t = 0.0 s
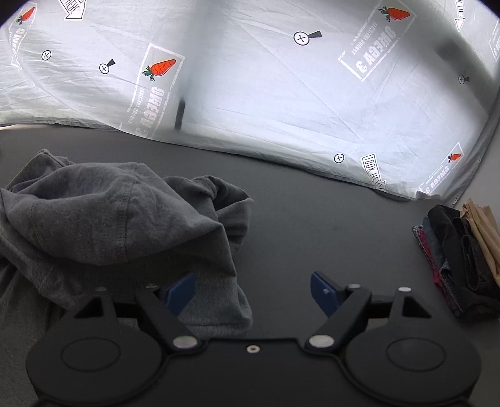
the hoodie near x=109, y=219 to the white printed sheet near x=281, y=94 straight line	39.1 cm
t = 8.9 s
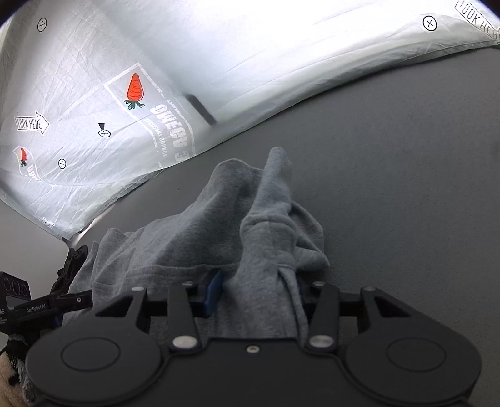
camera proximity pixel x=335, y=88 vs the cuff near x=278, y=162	the cuff near x=278, y=162
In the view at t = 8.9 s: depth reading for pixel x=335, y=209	19.6 cm
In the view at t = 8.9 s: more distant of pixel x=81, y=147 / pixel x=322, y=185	pixel x=81, y=147
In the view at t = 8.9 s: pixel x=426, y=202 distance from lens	15.2 cm
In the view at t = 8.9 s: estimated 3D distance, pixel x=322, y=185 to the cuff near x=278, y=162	7.9 cm
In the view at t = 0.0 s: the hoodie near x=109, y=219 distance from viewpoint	11.5 cm
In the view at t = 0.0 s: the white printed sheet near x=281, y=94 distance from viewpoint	39.7 cm
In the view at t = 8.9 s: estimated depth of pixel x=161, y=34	20.0 cm
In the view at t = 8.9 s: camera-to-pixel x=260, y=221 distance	12.7 cm
